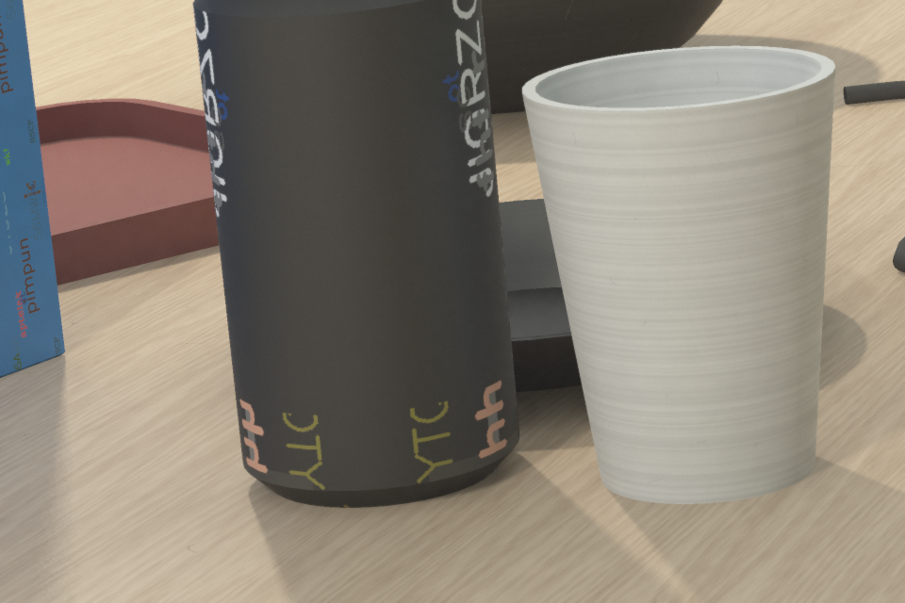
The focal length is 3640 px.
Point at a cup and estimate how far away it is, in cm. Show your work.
Location: (692, 260)
Endpoints: (678, 48), (678, 503)
Apparent size = 503 - 48 = 455 px
Physical size ≈ 10.9 cm
Distance = focal length · physical size / apparent size = 3640 · 10.9 / 455 = 87.2 cm
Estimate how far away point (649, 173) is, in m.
0.790
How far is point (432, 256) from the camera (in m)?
0.820
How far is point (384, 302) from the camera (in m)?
0.819
